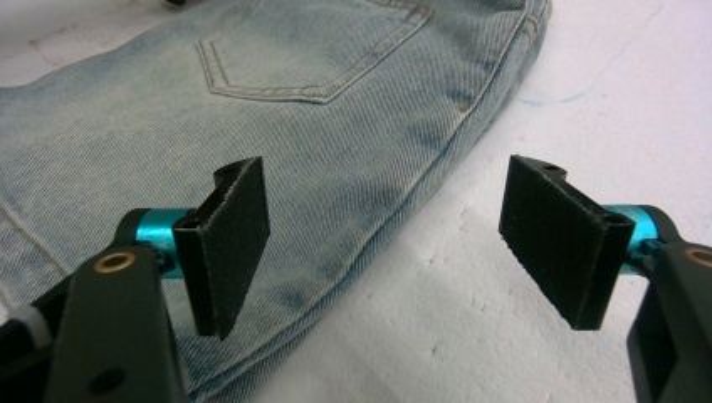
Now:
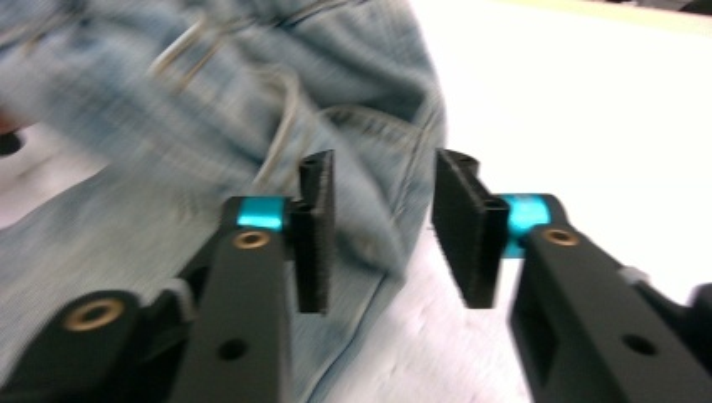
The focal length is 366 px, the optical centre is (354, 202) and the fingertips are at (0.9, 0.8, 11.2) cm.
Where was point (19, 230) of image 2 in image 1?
[32, 90]
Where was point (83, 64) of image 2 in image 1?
out of view
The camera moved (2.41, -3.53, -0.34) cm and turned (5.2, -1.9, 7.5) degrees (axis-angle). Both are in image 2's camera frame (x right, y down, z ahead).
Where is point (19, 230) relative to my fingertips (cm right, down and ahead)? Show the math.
In image 1: (32, 90)
Lens distortion: small
Without the rotation = (32, 90) rotated by (-5.2, 1.9, -7.5) degrees = (49, 168)
Shift in y = 168 - 230 = -62 px
Pixels from centre = 168 - 202 = -34 px
Depth = (focal length · move down - pixels from centre · move ahead) / shift = (366 · (-3.53) - (-34) · (-0.34)) / (-62) = (-1291.98 - 11.56) / (-62) = -1303.54 / (-62) = 21.0 cm
Right of the camera ≈ -19.5 cm
Down from the camera ≈ 1.7 cm
Offset = (right, down, depth) - fingertips = (-19.5, 1.7, 21.0) - (0.9, 0.8, 11.2) = (-20.4, 0.9, 9.8) cm
Between the fingers? no
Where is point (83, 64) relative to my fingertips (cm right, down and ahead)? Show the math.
In image 1: out of view, so can't triangulate
Depth by eye ≈ 12.7 cm
Right of the camera = (x - centre x) · depth / focal length = (83 - 354) · 12.7 / 366 = -9.4 cm
Down from the camera = (y - centre y) · depth / focal length = (64 - 202) · 12.7 / 366 = -4.8 cm
Offset = (right, down, depth) - fingertips = (-9.4, -4.8, 12.7) - (0.9, 0.8, 11.2) = (-10.3, -5.6, 1.5) cm
Between the fingers? no
